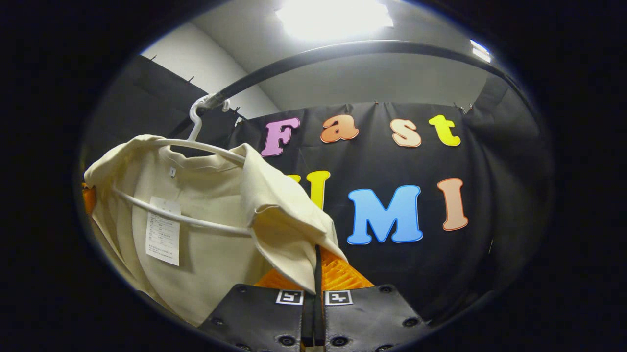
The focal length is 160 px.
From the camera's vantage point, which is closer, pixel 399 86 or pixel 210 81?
pixel 210 81

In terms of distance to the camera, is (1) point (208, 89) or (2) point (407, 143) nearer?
(2) point (407, 143)

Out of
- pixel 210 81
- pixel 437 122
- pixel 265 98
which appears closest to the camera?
pixel 437 122

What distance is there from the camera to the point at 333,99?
223.0 cm

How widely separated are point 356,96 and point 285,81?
114.1cm

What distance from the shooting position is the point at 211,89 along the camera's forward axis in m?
1.269

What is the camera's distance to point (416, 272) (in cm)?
47.5

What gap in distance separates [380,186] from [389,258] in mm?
392

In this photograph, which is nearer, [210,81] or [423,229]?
[423,229]

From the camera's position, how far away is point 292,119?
1048 millimetres

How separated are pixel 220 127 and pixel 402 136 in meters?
1.319

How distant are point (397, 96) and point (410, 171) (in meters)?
2.090

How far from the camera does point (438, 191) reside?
0.591 metres

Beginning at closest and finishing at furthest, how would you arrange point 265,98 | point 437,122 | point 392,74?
1. point 437,122
2. point 392,74
3. point 265,98

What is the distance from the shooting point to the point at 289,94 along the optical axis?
2186 millimetres

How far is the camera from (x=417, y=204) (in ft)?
1.996

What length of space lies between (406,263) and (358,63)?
240.1 cm

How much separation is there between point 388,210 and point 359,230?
16.6 cm

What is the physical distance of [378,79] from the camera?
1705 mm

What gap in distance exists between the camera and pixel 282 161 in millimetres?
934

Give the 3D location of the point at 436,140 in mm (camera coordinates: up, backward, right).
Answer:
(258, -688, 706)

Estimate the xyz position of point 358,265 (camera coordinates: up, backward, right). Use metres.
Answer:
(-0.435, -0.583, 0.193)

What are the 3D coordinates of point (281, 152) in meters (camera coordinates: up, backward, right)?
(0.196, -0.963, -0.212)
